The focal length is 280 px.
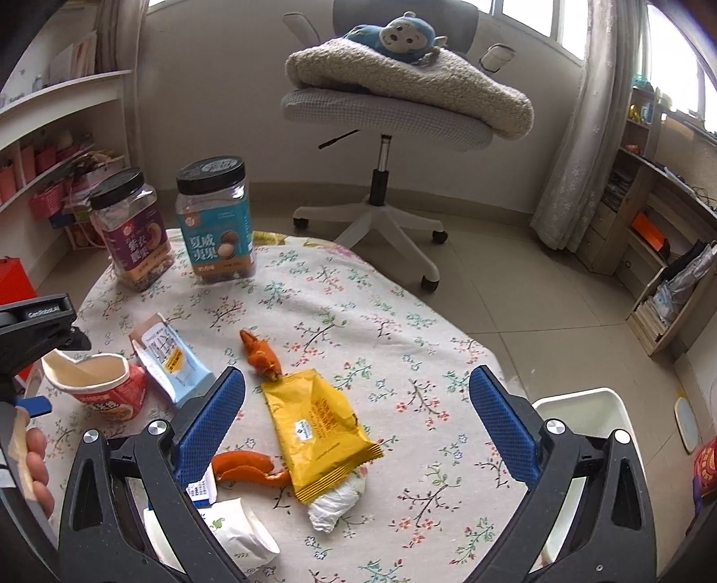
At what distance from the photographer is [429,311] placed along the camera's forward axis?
1.393ft

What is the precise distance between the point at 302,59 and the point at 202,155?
820 millimetres

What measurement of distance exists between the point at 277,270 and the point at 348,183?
3.021 ft

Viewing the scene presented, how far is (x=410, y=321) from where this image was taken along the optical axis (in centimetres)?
38.2

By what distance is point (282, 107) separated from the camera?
1.559 feet

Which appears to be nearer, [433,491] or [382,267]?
[433,491]

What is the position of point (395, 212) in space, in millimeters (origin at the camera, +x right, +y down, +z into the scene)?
(123, -265, 880)

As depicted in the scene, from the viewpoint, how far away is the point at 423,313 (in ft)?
1.36

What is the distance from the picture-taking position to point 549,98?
85.5cm

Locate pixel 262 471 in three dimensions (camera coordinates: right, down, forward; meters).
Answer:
(-0.078, 0.144, 0.181)

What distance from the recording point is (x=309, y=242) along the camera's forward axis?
1.477ft

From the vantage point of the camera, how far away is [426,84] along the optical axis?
0.41 m

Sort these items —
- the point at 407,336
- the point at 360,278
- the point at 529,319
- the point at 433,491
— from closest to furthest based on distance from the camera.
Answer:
the point at 433,491, the point at 407,336, the point at 360,278, the point at 529,319

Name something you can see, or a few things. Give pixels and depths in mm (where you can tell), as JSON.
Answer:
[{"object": "yellow snack wrapper", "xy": [321, 428], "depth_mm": 212}, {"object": "white bin", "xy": [582, 417]}, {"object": "office chair", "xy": [385, 112], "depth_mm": 449}, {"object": "crumpled white tissue", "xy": [339, 499], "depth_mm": 163}]

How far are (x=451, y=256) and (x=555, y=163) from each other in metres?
0.77

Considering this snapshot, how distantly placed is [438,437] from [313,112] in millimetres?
568

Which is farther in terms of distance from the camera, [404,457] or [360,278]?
[360,278]

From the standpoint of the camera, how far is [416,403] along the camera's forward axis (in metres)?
0.26
